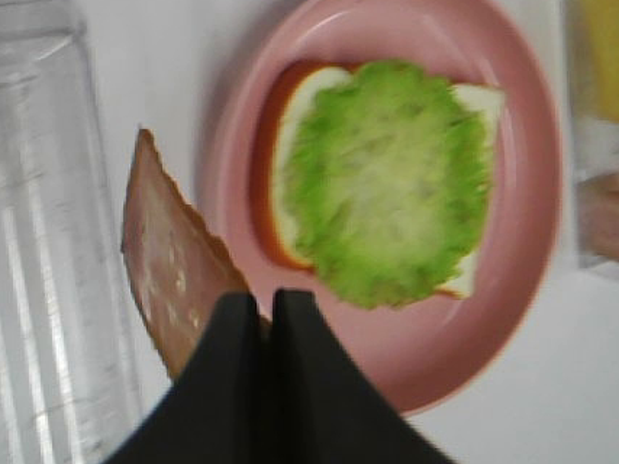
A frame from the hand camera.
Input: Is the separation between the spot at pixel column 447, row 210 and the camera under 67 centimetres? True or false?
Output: true
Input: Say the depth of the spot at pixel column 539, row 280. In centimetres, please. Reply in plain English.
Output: The spot at pixel column 539, row 280 appears at a camera distance of 39.8 centimetres.
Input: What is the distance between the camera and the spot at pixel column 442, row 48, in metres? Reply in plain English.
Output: The range from the camera to the spot at pixel column 442, row 48 is 0.370 metres.
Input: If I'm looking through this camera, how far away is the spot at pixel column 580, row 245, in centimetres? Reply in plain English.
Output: The z-distance from the camera to the spot at pixel column 580, row 245 is 46.8 centimetres.
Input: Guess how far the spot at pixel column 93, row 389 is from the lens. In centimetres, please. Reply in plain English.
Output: The estimated depth of the spot at pixel column 93, row 389 from the camera is 30.3 centimetres.
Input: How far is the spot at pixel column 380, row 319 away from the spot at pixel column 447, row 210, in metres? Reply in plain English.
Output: Measured point to point, the spot at pixel column 380, row 319 and the spot at pixel column 447, row 210 are 0.066 metres apart.
